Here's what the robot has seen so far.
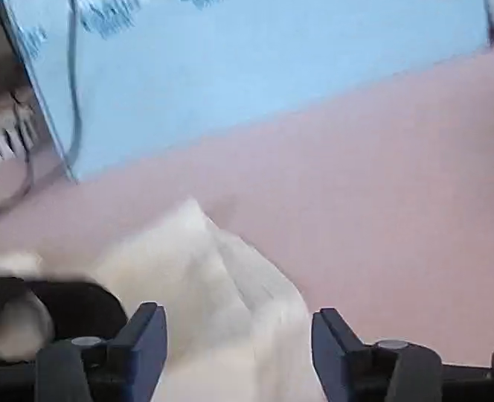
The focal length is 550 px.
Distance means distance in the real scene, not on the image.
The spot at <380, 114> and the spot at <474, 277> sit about 24.7 cm from each other.
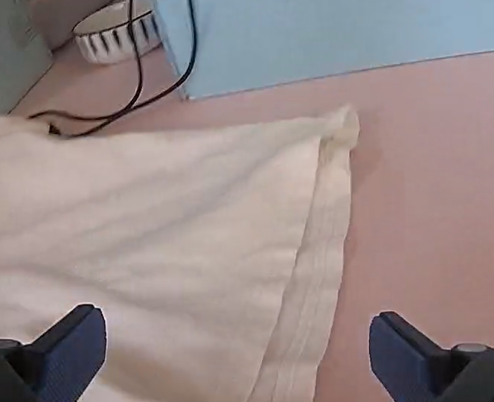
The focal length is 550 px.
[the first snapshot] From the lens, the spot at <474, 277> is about 24.5 cm away.
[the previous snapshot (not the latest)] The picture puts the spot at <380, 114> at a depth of 46.6 cm.
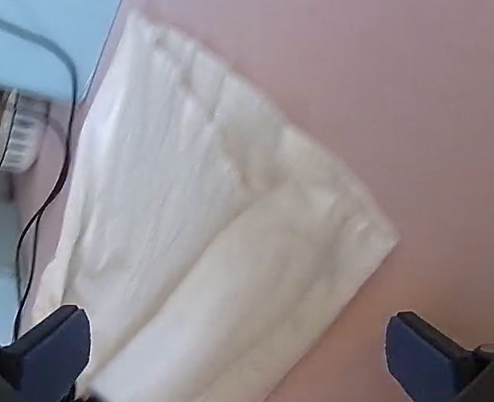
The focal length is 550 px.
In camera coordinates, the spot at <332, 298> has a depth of 20.9 cm.
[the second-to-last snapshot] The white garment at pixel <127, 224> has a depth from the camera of 35.5 cm.
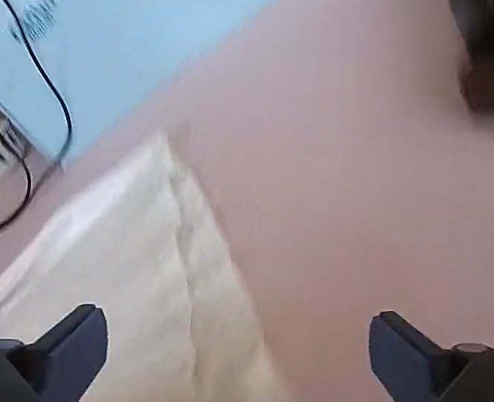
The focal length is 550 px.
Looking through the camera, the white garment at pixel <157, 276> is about 33.1 cm away.
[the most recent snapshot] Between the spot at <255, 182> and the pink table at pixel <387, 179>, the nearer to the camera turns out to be the pink table at pixel <387, 179>.
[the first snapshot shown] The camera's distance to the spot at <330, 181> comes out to 37.7 cm.
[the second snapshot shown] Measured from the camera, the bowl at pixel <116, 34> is 56.2 cm away.
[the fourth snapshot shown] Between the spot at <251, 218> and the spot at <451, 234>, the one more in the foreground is the spot at <451, 234>.
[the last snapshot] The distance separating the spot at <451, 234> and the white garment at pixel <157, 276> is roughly 17.8 cm.
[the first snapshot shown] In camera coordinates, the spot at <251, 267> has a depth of 29.4 cm.
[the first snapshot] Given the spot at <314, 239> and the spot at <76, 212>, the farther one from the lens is the spot at <76, 212>.
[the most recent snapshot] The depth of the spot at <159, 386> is 26.3 cm.
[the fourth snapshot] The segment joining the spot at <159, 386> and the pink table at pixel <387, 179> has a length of 15.3 cm.
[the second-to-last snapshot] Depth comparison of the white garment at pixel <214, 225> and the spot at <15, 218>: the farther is the spot at <15, 218>.
